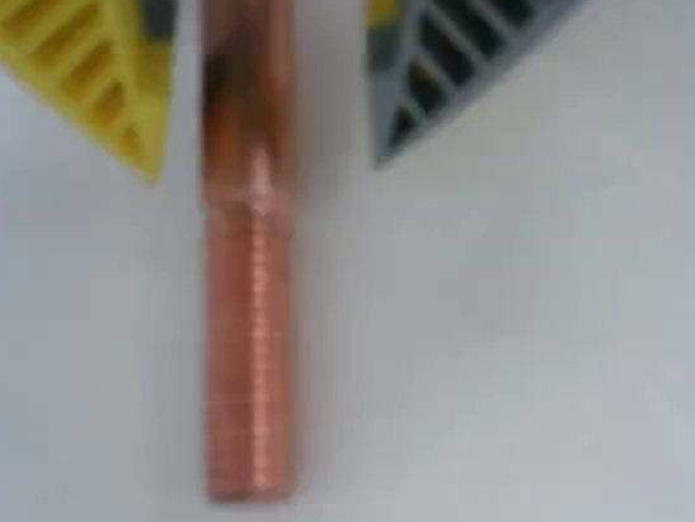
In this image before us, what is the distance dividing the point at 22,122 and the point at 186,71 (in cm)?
3.9

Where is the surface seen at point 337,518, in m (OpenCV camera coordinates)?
(-0.002, 0.061, 0.134)

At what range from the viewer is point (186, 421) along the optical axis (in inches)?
5.46

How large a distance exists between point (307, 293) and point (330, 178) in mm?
28

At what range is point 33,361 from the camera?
0.14 meters

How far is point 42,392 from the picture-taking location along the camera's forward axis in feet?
0.44

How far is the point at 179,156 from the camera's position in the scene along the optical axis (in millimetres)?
142

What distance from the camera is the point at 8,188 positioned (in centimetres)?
13.6

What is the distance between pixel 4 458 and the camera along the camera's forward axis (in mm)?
133

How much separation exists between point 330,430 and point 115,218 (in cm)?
7.2

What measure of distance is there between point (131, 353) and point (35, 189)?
0.04m

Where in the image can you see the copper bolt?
(250,293)

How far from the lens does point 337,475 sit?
0.442 feet

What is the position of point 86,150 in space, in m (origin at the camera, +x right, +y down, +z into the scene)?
(-0.062, -0.026, 0.140)

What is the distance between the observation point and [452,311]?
0.14 metres
